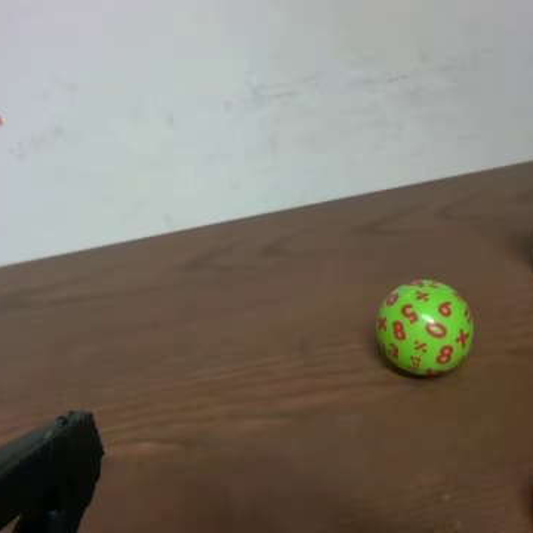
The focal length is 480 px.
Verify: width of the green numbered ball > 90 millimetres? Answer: No
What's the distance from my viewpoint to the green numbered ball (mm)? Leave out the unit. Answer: 309
